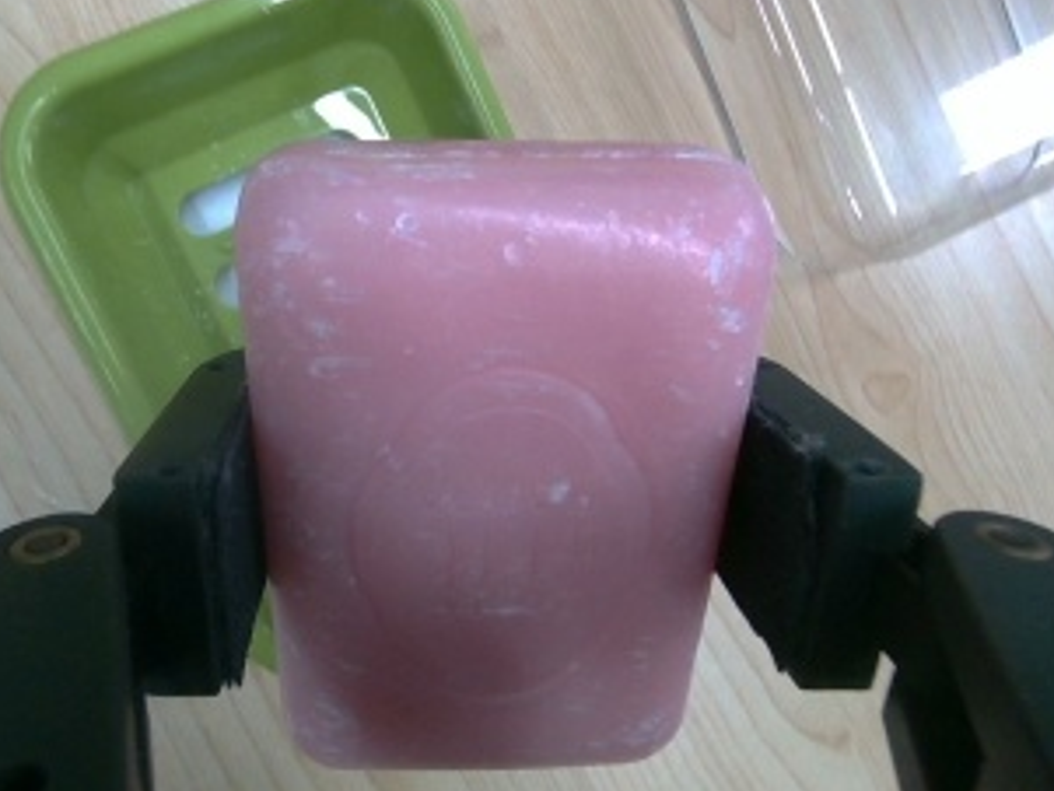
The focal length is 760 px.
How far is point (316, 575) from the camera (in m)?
0.082
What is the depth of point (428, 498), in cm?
7.7
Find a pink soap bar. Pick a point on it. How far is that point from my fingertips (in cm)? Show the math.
Where the fingertips would meet: at (499, 436), depth ≈ 11.2 cm
Pink soap bar: at (505, 295), depth ≈ 6.9 cm
Forward = object depth - fingertip depth = 6.9 - 11.2 = -4.3 cm
Right of the fingertips ≈ -0.3 cm
Down from the fingertips ≈ -1.6 cm
Straight-line distance = √(forward² + right² + down²) = √((-4.3)² + (-0.3)² + (-1.6)²) = 4.6 cm
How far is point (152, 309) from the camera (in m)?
0.147
